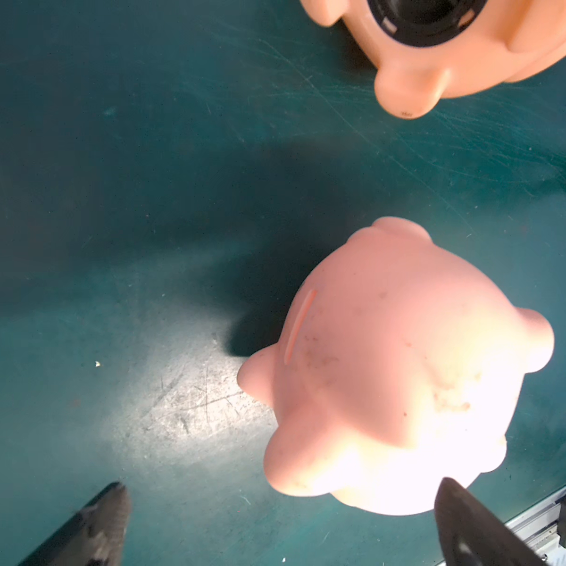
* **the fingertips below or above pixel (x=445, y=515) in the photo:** Above
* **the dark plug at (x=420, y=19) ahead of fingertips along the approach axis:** 93 mm
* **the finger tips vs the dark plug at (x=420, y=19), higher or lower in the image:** Lower
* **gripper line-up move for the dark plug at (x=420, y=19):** Right 55 mm / up 122 mm
